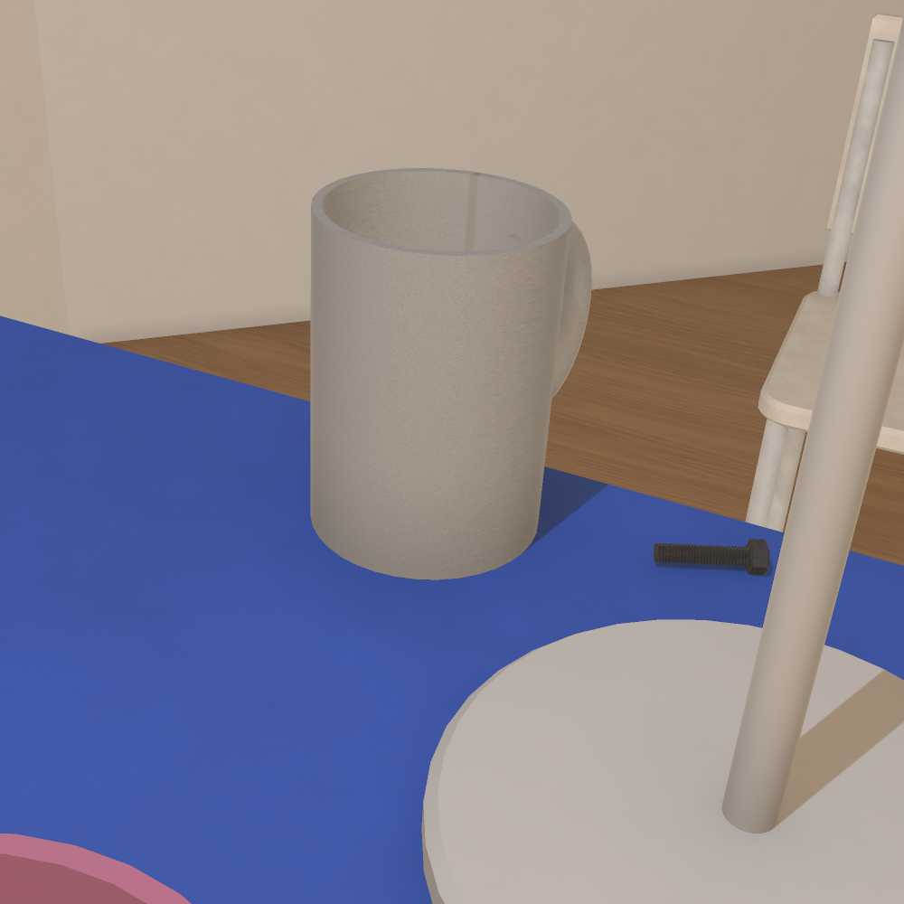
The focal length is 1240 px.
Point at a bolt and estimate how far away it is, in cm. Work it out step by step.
Pixel: (718, 555)
Edge pixels: (654, 556), (768, 556)
Apparent size = 768 - 654 = 114 px
Actual size ≈ 3.4 cm
Distance = focal length · actual size / apparent size = 1240 · 3.4 / 114 = 37.0 cm
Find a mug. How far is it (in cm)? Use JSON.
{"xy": [437, 364], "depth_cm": 32.9}
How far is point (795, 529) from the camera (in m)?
0.232
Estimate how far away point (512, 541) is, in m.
0.371
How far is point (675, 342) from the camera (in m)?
2.757
